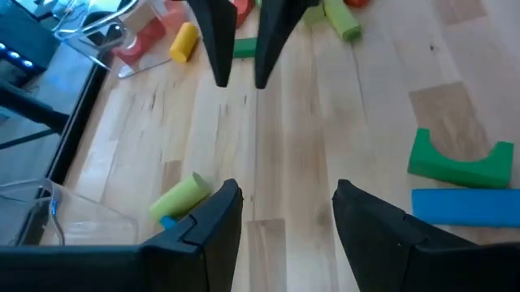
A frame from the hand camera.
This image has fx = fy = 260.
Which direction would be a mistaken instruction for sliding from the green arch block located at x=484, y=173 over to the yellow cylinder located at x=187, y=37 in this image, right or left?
right
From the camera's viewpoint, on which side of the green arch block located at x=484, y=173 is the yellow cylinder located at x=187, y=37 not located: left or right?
right
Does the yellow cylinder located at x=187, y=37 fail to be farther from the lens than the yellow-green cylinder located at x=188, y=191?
no
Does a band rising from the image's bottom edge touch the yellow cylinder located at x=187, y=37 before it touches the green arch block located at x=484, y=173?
no
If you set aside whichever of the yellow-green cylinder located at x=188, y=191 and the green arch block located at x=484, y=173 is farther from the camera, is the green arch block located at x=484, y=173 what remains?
yes
